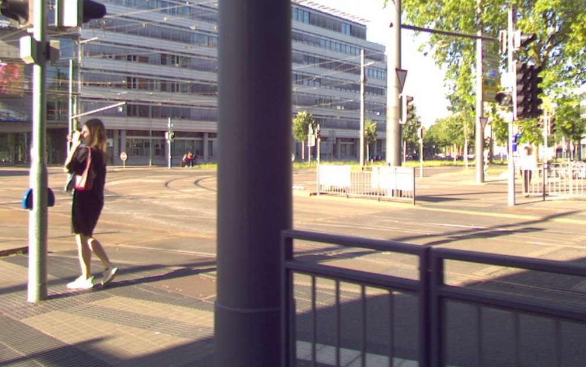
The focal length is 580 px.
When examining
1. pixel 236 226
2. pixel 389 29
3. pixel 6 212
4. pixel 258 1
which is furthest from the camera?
pixel 389 29

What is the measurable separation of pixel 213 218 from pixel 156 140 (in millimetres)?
63429

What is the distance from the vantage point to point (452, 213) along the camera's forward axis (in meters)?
14.1

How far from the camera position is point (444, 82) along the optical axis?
4018 cm

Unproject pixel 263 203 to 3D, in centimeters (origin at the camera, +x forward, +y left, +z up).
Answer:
(1763, 88, -57)

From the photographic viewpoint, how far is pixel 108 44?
6834cm

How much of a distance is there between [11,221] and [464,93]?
3069cm

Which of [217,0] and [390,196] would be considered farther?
[390,196]

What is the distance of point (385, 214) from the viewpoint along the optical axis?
46.3 feet

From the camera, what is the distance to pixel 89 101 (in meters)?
67.4

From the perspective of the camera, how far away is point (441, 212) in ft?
46.9

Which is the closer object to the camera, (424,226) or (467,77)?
(424,226)

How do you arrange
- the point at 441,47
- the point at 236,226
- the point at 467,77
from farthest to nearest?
the point at 441,47 > the point at 467,77 > the point at 236,226

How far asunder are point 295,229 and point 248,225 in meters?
1.26

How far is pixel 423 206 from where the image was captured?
617 inches

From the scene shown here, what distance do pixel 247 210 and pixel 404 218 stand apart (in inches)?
165

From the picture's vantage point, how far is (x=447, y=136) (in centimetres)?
6458

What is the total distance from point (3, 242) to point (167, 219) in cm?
383

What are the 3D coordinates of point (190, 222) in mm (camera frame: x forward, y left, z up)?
(12710, 2198, -789)

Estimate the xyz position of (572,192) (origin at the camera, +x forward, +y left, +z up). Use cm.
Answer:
(1516, -735, -24)

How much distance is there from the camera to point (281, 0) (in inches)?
104

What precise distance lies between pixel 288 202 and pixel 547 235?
357 inches

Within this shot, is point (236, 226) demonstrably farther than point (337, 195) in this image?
No
